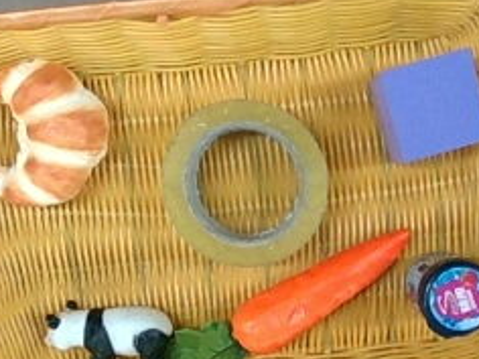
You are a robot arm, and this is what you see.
(1) Let's figure out how wide the tape is.
Solution: 0.109 m
(2) What distance is there between the croissant at <61, 120> and the yellow-orange woven tray at <301, 49>?
Solution: 0.171 m
